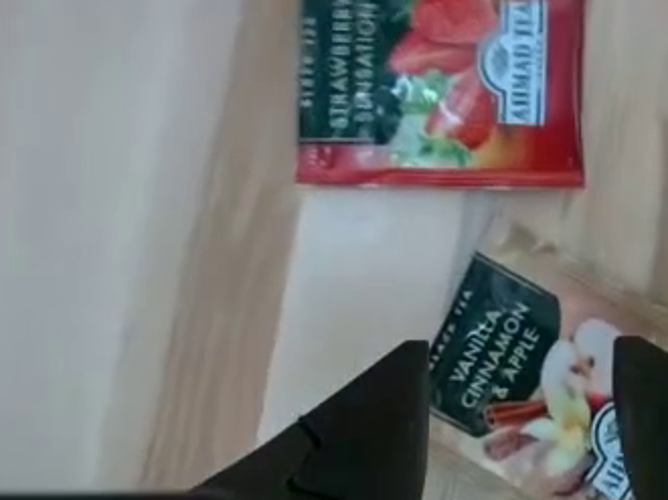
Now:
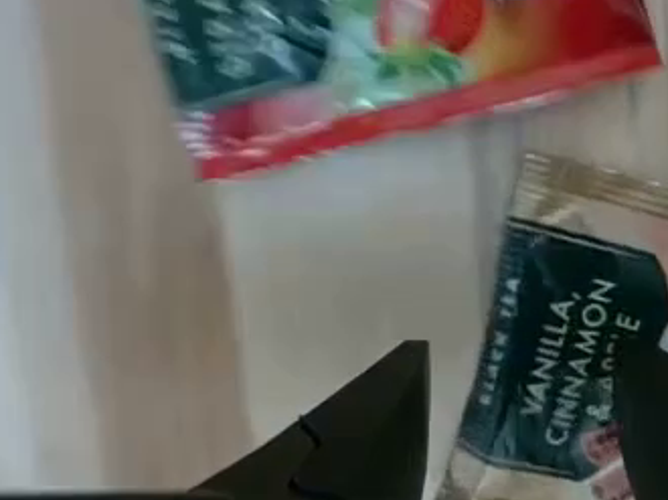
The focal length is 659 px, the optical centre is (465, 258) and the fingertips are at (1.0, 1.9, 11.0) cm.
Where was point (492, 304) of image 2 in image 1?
[452, 304]
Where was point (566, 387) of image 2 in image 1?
[483, 368]
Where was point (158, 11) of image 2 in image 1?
[307, 83]
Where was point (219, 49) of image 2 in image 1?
[335, 112]
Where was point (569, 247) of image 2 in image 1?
[507, 280]
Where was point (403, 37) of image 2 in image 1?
[441, 133]
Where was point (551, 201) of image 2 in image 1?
[504, 248]
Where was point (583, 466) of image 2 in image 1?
[481, 427]
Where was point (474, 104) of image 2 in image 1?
[472, 181]
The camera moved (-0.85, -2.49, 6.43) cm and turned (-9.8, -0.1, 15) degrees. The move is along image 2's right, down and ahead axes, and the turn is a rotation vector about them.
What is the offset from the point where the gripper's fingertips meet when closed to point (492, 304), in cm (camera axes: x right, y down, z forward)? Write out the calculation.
In image 1: (452, 304)
Lens distortion: small
Without the rotation = (452, 304) rotated by (9.8, 0.1, -15) degrees = (451, 194)
Parallax in y = 194 - 304 = -110 px
Pixels from centre = 194 - 258 = -64 px
Depth = (focal length × move down - pixels from centre × move ahead) / parallax = (659 × (-2.49) - (-64) × 6.43) / (-110) = (-1640.91 - (-411.52)) / (-110) = -1229.39 / (-110) = 11.2 cm
Right of the camera = (x - centre x) × depth / focal length = (492 - 465) × 11.2 / 659 = 0.5 cm
Down from the camera = (y - centre y) × depth / focal length = (304 - 258) × 11.2 / 659 = 0.8 cm
Offset = (right, down, depth) - fingertips = (0.5, 0.8, 11.2) - (1.0, 1.9, 11.0) = (-0.5, -1.1, 0.2) cm
If I closed now, would that point be between the fingertips? maybe
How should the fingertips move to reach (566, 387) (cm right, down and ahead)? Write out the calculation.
In image 1: (483, 368)
Lens distortion: small
Without the rotation = (483, 368) rotated by (9.8, 0.1, -15) degrees = (497, 247)
Parallax in y = 247 - 387 = -140 px
Pixels from centre = 247 - 258 = -11 px
Depth = (focal length × move down - pixels from centre × move ahead) / parallax = (659 × (-2.49) - (-11) × 6.43) / (-140) = (-1640.91 - (-70.73)) / (-140) = -1570.18 / (-140) = 11.2 cm
Right of the camera = (x - centre x) × depth / focal length = (566 - 465) × 11.2 / 659 = 1.7 cm
Down from the camera = (y - centre y) × depth / focal length = (387 - 258) × 11.2 / 659 = 2.2 cm
Offset = (right, down, depth) - fingertips = (1.7, 2.2, 11.2) - (1.0, 1.9, 11.0) = (0.7, 0.3, 0.2) cm
If I closed now, would that point be between the fingertips? yes
